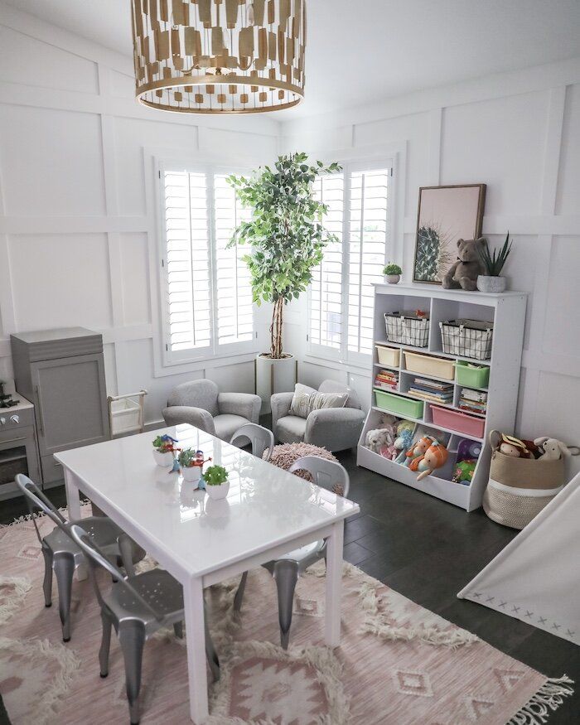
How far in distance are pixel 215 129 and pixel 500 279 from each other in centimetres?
316

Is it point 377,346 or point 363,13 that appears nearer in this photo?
point 363,13

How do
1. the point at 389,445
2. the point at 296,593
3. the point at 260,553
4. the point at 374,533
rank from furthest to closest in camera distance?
the point at 389,445
the point at 374,533
the point at 296,593
the point at 260,553

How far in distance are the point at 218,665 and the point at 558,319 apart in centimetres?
314

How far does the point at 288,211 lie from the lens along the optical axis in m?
5.54

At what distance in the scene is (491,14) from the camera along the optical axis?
3.52 m

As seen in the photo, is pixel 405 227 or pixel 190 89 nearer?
pixel 190 89

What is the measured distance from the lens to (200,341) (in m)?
5.98

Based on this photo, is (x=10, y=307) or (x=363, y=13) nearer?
(x=363, y=13)

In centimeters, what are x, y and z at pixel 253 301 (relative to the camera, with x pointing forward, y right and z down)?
(588, -36, -60)

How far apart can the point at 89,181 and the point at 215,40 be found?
11.3ft

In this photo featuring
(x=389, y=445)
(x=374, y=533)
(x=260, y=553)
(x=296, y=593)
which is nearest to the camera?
(x=260, y=553)

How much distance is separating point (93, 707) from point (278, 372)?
12.4 ft

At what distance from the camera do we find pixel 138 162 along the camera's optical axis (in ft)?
17.4

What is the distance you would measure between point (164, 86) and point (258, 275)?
351cm

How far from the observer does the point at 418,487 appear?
4.73 meters

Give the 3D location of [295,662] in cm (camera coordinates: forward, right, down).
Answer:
(288, 3, 145)

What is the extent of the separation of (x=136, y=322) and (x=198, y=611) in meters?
3.60

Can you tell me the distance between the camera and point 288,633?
2.96 meters

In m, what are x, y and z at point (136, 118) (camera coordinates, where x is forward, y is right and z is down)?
(5.23, -1.35, -2.14)

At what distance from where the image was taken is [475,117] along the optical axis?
14.8 feet

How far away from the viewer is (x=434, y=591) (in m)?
3.45

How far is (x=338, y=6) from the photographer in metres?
3.79
